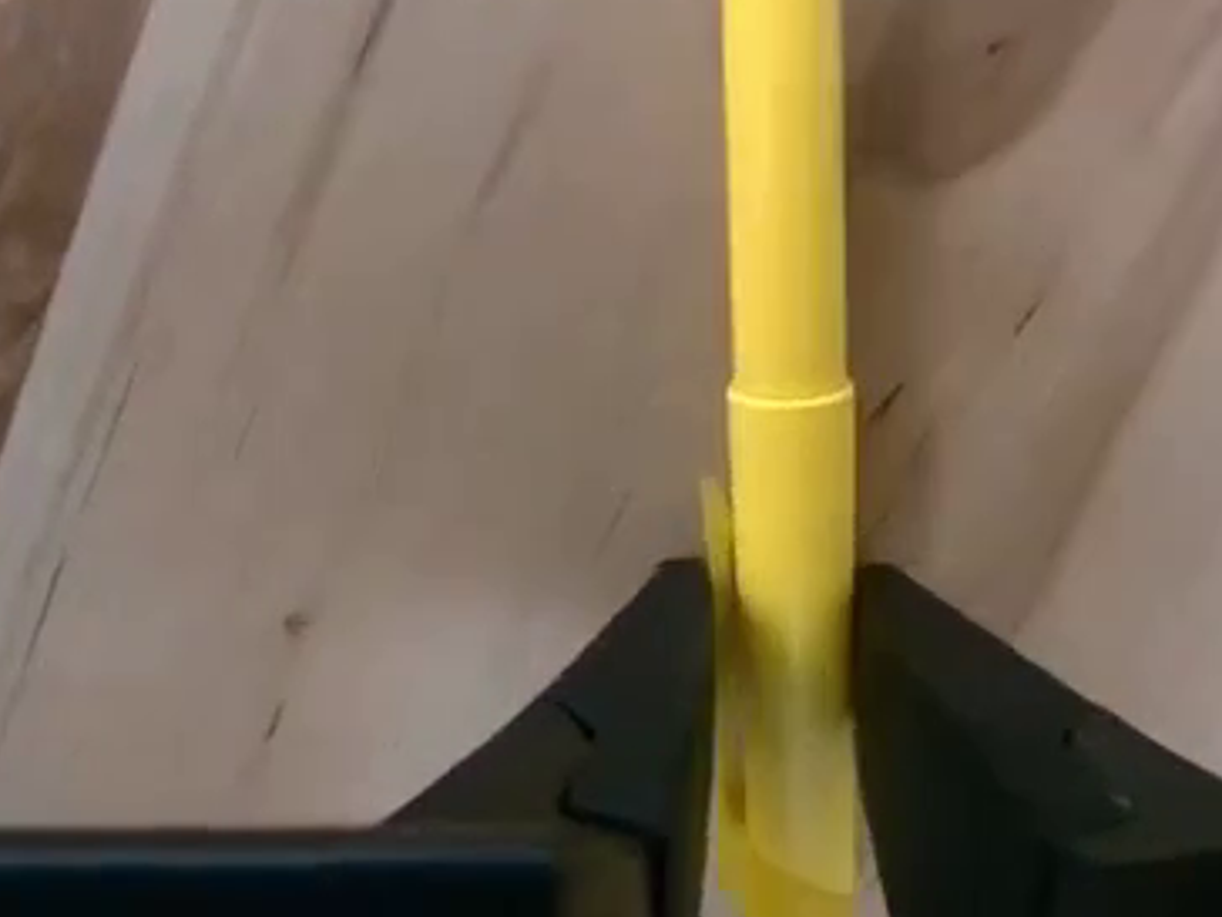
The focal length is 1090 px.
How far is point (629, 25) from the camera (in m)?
0.092
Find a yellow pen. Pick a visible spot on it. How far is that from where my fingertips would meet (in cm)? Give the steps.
Where the fingertips would meet: pixel (799, 619), depth ≈ 11.0 cm
Yellow pen: pixel (780, 220), depth ≈ 8.8 cm
Forward = object depth - fingertip depth = 8.8 - 11.0 = -2.2 cm
Right of the fingertips ≈ -0.3 cm
Down from the fingertips ≈ -3.6 cm
Distance = √(forward² + right² + down²) = √((-2.2)² + (-0.3)² + (-3.6)²) = 4.2 cm
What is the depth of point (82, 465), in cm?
9.9
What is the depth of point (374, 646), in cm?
10.7
